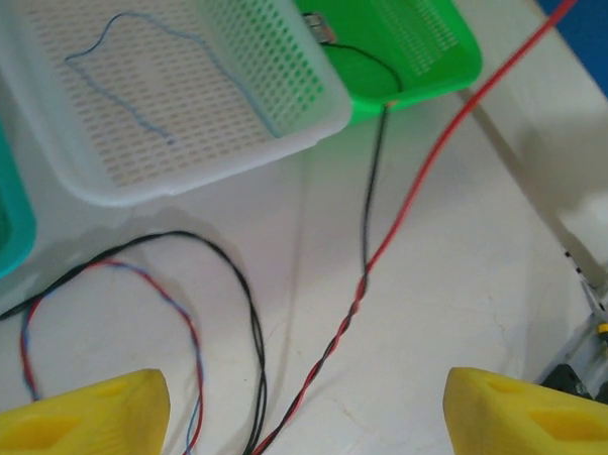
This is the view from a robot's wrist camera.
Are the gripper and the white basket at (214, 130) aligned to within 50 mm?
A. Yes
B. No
B. No
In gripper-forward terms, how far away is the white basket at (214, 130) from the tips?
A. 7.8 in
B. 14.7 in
B. 14.7 in
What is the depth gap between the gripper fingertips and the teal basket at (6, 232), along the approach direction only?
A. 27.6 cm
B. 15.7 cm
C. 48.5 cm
B. 15.7 cm
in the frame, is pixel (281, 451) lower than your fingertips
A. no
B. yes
B. yes
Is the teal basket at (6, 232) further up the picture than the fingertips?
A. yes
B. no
A. yes
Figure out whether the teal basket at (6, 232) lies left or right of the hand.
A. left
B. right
A. left
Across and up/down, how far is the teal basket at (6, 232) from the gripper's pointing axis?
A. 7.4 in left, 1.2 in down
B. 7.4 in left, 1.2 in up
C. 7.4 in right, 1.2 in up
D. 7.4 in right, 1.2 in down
A. 7.4 in left, 1.2 in down
